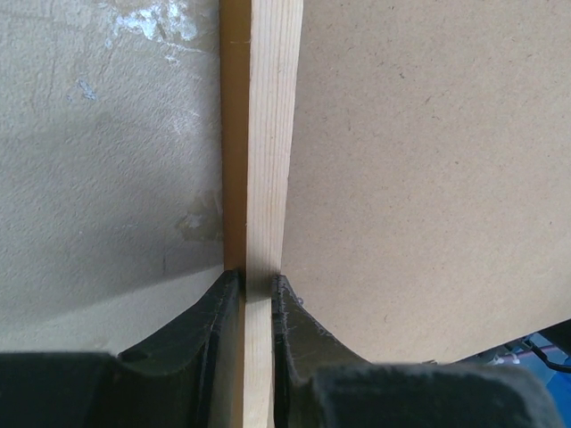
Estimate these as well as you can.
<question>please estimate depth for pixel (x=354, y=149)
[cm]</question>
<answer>About 14.7 cm</answer>
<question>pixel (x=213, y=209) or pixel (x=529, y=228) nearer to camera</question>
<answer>Pixel (x=213, y=209)</answer>
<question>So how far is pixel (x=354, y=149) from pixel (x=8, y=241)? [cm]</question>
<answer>About 11.8 cm</answer>
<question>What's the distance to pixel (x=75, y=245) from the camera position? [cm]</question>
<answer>About 11.9 cm</answer>
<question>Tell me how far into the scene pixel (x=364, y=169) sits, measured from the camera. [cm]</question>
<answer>About 15.5 cm</answer>
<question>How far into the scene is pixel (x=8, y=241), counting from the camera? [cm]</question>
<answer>About 10.8 cm</answer>
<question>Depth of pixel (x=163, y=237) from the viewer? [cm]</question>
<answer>About 13.5 cm</answer>
